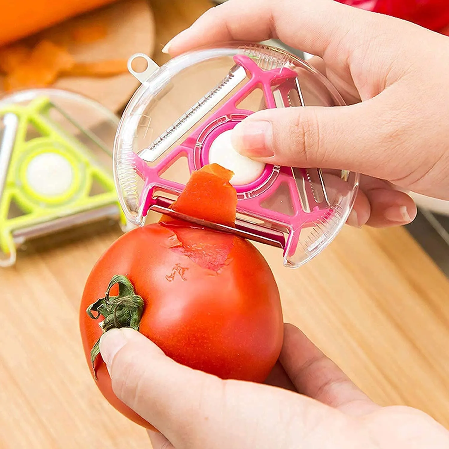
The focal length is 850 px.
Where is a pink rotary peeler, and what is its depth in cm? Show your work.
Position in the image: (209, 141)
Opposite edges: (130, 71), (347, 216)
Size in the image = sqrt((347 - 130)**2 + (216 - 71)**2) = 261 px
True size ~ 9.5 cm
Distance from the camera = focal length * true size / size in the image = 850 * 9.5 / 261 = 30.9 cm
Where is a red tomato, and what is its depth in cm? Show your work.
Position in the image: (193, 301)
Opposite edges: (92, 271), (281, 330)
Size in the image = sqrt((281 - 92)**2 + (330 - 271)**2) = 198 px
True size ~ 6.4 cm
Distance from the camera = focal length * true size / size in the image = 850 * 6.4 / 198 = 27.5 cm
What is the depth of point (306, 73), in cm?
32.1
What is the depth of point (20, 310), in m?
0.366
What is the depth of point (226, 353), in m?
0.268
